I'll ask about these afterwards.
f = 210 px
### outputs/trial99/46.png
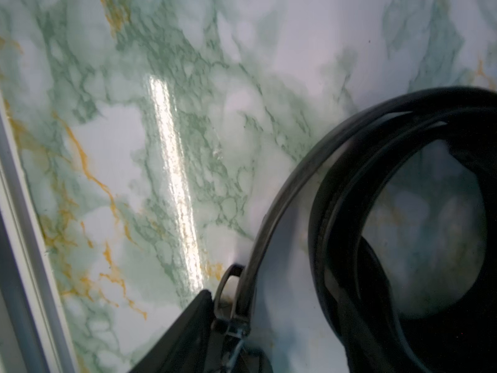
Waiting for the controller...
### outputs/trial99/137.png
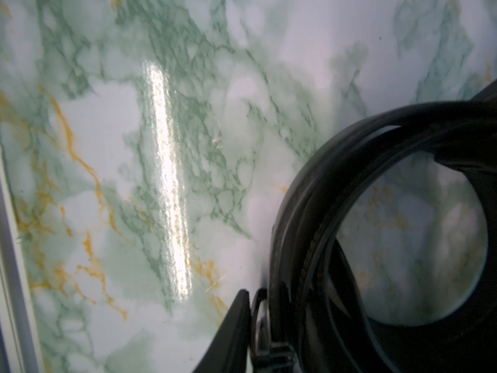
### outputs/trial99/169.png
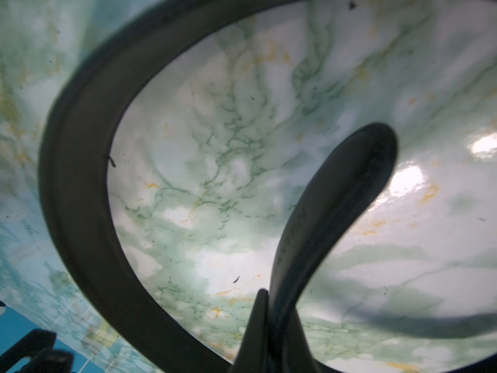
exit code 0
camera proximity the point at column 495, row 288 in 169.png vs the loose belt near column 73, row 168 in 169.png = The point at column 495, row 288 in 169.png.
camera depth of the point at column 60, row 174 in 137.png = 0.109 m.
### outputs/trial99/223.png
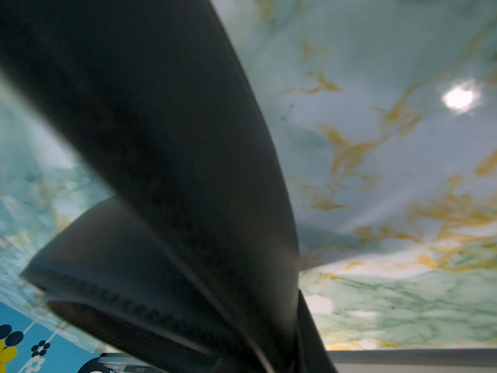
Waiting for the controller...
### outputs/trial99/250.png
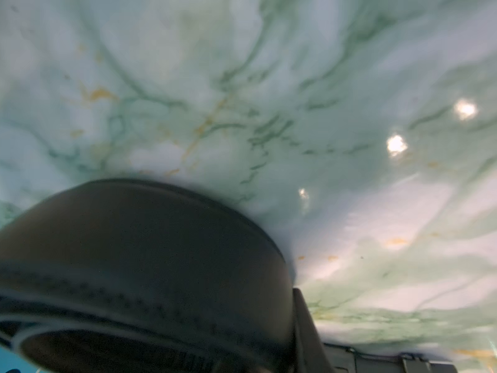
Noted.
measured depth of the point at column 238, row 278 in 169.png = 0.143 m.
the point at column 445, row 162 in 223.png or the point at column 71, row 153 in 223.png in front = The point at column 445, row 162 in 223.png.
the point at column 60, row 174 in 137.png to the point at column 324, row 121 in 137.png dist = 0.131 m.
